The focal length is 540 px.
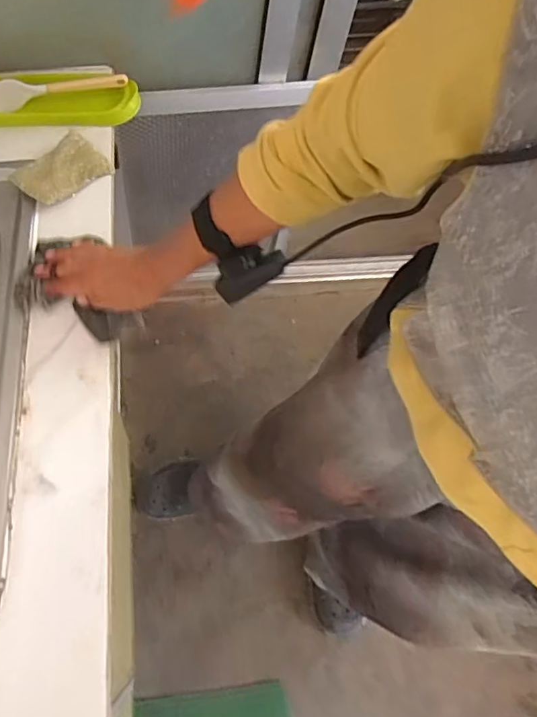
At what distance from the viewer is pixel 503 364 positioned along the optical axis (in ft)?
0.858

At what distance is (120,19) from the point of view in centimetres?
71.0

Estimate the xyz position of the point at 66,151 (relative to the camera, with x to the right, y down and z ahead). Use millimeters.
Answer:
(-270, -276, 641)

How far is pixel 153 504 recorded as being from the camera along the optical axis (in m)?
1.218

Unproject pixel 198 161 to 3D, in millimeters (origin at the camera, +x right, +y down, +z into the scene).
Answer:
(-128, -364, 923)

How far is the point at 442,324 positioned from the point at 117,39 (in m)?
0.700

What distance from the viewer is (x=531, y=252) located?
0.722 ft

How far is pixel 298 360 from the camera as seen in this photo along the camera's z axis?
4.740 ft

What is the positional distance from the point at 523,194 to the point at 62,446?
18.53 inches

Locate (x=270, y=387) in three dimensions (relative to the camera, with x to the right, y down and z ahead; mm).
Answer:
(-8, 54, 1407)

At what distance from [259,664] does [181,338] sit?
69.6cm

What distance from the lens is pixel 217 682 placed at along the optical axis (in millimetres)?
1182

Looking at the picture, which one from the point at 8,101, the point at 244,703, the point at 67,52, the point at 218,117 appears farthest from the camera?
the point at 244,703

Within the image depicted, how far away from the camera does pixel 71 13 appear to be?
67.4cm

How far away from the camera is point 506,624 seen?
0.674 m

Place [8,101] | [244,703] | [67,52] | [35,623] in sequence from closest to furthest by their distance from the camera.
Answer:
1. [35,623]
2. [8,101]
3. [67,52]
4. [244,703]

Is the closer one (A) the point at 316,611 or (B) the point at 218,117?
(B) the point at 218,117

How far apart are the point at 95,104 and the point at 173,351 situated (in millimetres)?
808

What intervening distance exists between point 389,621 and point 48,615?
22.87 inches

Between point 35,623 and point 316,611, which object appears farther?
point 316,611

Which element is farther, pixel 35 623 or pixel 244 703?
pixel 244 703

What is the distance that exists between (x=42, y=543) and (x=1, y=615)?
0.060 m

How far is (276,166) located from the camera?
420 millimetres
